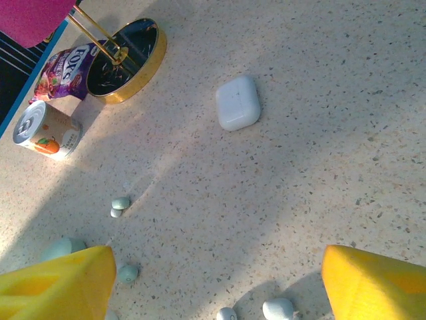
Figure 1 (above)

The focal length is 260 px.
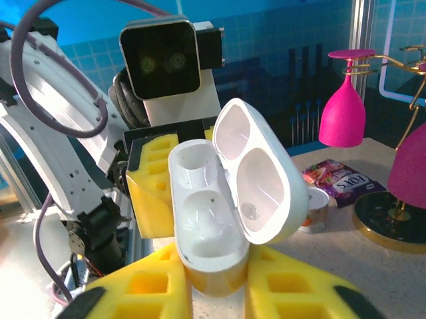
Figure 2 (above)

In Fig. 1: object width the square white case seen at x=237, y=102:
4.4 centimetres.
